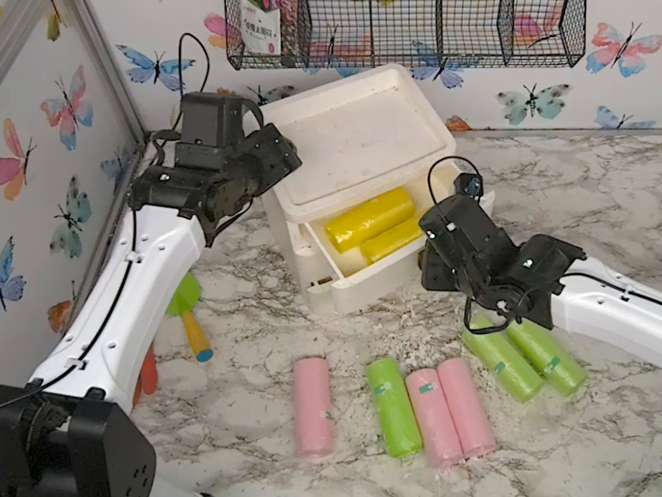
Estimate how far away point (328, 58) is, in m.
1.136
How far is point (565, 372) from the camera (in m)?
0.876
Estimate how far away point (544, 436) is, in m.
0.855
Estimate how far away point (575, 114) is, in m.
1.242
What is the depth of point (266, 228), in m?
1.089
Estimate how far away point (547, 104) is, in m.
1.226
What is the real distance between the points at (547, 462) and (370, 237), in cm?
40.1
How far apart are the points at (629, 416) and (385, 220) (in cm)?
46.0
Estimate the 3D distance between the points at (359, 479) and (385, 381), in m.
0.133
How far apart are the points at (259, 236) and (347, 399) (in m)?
0.344
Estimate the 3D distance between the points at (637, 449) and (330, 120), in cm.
65.8
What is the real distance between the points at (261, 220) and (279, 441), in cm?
39.9
